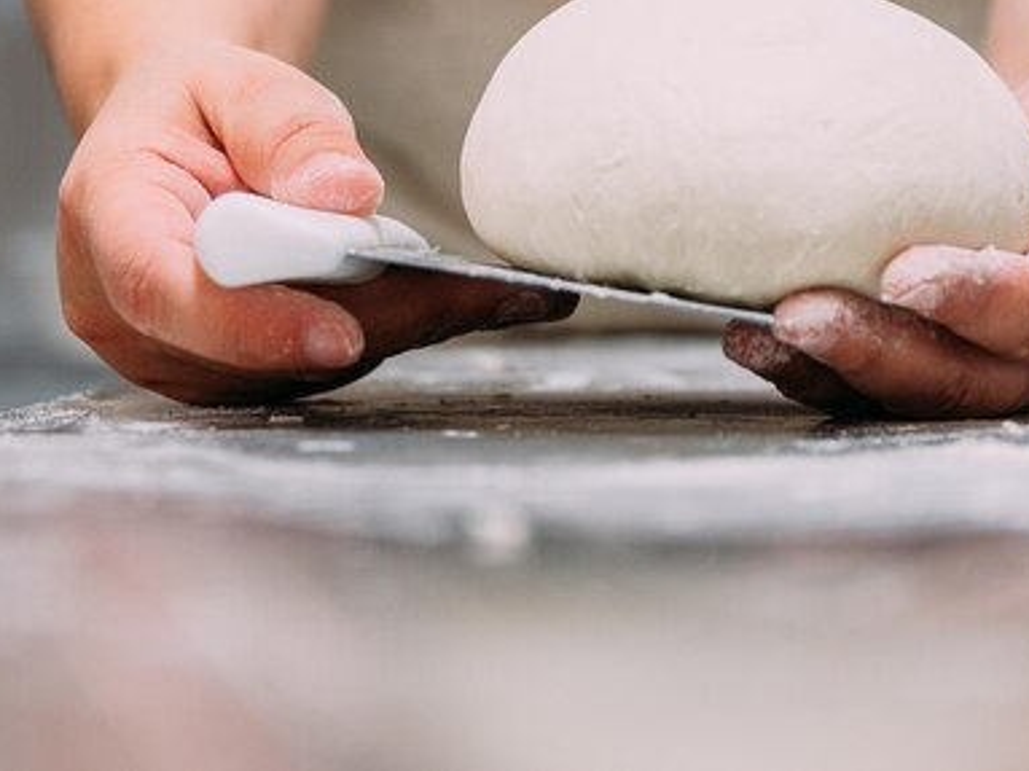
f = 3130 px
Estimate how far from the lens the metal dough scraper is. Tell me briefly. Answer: 0.936 m or so.
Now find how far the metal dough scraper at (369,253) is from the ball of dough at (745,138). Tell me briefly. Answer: Looks like 0.124 m.
